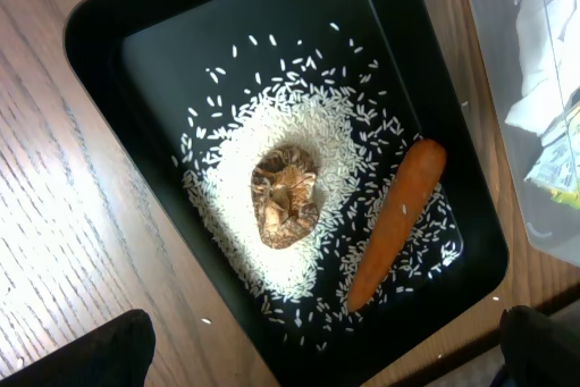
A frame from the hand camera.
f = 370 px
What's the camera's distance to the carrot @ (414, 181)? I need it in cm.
25.2 centimeters.
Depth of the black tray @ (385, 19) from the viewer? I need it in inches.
9.7 inches.
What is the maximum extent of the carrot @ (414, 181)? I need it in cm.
13.6 centimeters.
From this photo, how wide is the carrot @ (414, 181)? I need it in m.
0.024 meters.
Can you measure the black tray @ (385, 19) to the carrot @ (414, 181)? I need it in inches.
4.3 inches.
